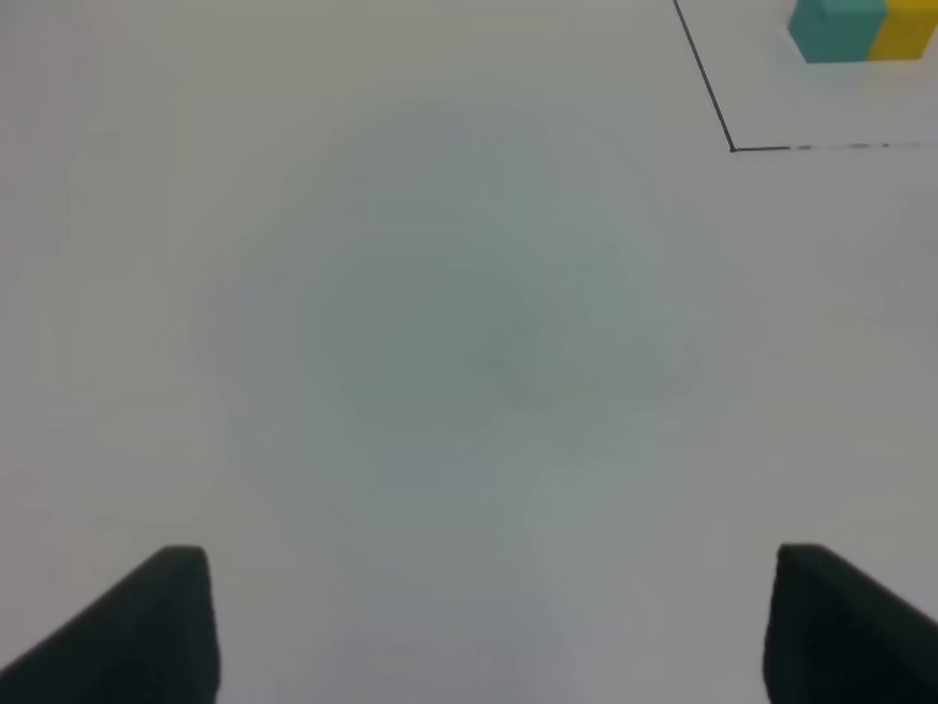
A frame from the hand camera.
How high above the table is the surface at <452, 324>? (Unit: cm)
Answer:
0.0 cm
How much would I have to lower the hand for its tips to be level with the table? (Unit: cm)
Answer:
22.9 cm
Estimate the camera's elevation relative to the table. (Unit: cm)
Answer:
34.6 cm
